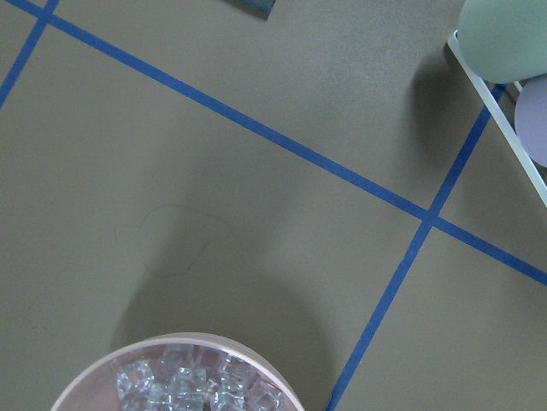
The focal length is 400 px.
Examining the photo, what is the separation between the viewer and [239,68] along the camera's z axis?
1.183 feet

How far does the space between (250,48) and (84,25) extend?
0.156 metres

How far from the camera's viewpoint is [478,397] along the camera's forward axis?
35.3cm

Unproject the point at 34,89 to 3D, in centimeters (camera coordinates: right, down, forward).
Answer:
(-22.2, -10.6, 36.4)

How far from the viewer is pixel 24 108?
0.364 metres

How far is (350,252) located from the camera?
35.7 centimetres

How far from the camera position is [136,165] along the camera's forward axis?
0.361 meters

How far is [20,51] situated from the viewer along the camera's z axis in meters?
0.365

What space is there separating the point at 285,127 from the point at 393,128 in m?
0.098

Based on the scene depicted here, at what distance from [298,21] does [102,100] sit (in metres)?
0.194

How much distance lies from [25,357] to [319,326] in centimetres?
27.1

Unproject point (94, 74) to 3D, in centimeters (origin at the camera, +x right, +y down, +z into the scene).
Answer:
(-16.6, -11.9, 36.3)

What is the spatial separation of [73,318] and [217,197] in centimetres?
17.3

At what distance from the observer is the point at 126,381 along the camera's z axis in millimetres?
319

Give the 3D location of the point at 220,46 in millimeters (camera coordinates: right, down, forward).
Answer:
(-49, -144, 361)

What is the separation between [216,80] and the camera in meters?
0.361

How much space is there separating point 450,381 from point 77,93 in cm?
42.8

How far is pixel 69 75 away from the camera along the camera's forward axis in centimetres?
36.3
